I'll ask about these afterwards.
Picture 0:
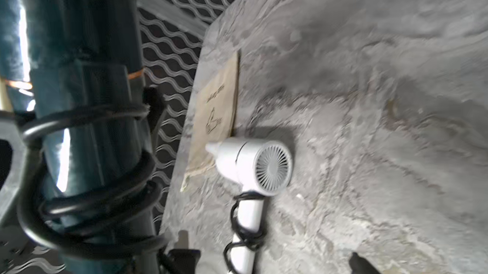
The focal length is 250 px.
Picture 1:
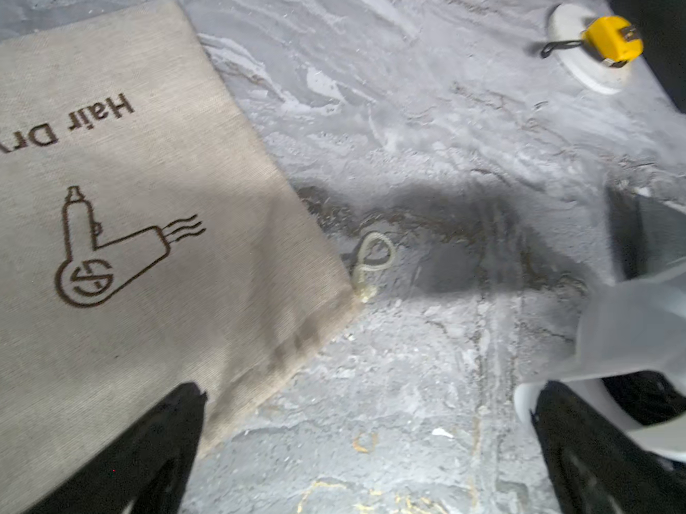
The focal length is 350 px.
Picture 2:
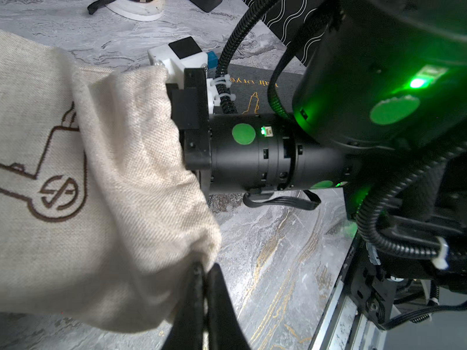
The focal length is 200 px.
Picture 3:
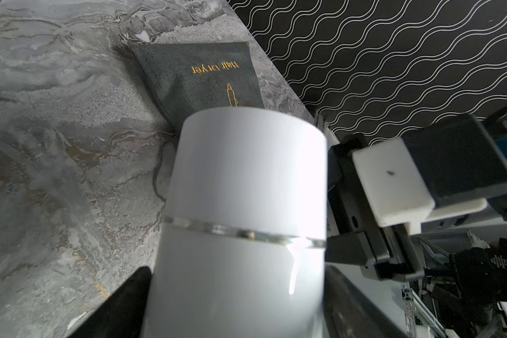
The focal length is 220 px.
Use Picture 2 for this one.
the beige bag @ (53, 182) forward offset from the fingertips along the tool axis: 31 mm
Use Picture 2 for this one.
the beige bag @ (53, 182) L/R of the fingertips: left
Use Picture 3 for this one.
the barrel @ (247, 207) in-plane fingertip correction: right by 2 mm, up by 45 mm
